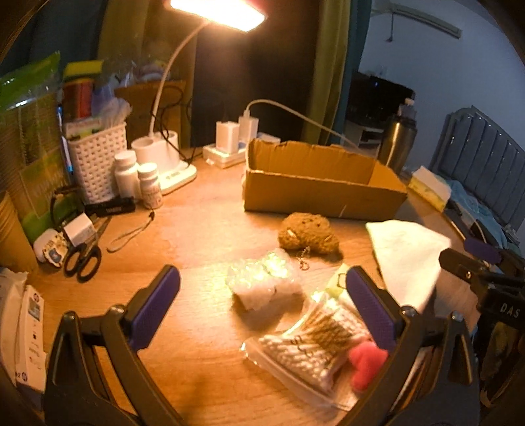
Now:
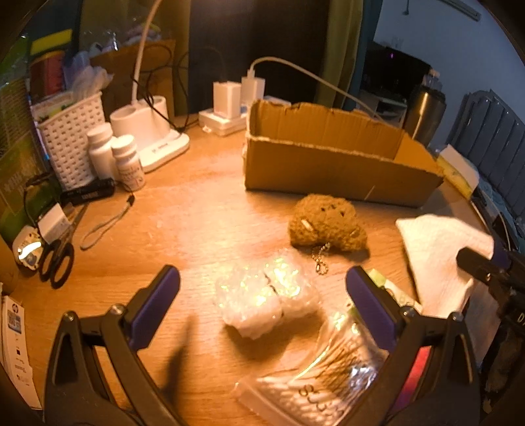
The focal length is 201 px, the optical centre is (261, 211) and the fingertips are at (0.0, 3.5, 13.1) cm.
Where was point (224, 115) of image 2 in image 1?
[225, 150]
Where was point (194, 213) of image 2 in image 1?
[205, 227]
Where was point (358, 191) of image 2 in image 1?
[333, 210]
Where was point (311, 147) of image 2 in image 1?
[293, 177]
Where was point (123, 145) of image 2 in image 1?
[149, 171]
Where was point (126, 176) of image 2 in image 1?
[148, 196]
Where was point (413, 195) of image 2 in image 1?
[381, 210]
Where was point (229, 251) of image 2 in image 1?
[234, 253]
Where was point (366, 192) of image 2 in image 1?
[340, 210]
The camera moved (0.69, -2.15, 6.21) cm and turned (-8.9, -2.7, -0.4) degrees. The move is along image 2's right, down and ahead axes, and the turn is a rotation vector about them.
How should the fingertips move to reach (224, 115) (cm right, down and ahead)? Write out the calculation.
In image 1: (225, 150)
Lens distortion: small
Corrected for the turn = (225, 150) rotated by (8.9, 2.7, 0.4) degrees = (233, 114)
Disparity in x = 233 − 224 = 9 px, too small to triangulate
Depth by eye ≈ 29.5 cm
Right of the camera ≈ -6.0 cm
Down from the camera ≈ -15.6 cm
Offset = (right, down, depth) − fingertips = (-6.0, -15.6, 29.5) − (0.0, 3.5, 13.1) = (-6.0, -19.1, 16.4) cm
Between the fingers? no
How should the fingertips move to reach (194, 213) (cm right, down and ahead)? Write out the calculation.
In image 1: (205, 227)
Lens distortion: small
Corrected for the turn = (205, 227) rotated by (8.9, 2.7, 0.4) degrees = (215, 195)
Disparity in x = 215 − 194 = 21 px
Pixels from centre = 215 − 261 = -46 px
Depth = (focal length × move right − pixels from centre × move ahead) ÷ disparity = (201 × 0.69 − (-46) × 6.21) ÷ 21 = (138.69 − (-285.66)) ÷ 21 = 424.35 ÷ 21 = 20.2 cm
Right of the camera ≈ -7.0 cm
Down from the camera ≈ 0.2 cm
Offset = (right, down, depth) − fingertips = (-7.0, 0.2, 20.2) − (0.0, 3.5, 13.1) = (-7.0, -3.3, 7.1) cm
Between the fingers? no
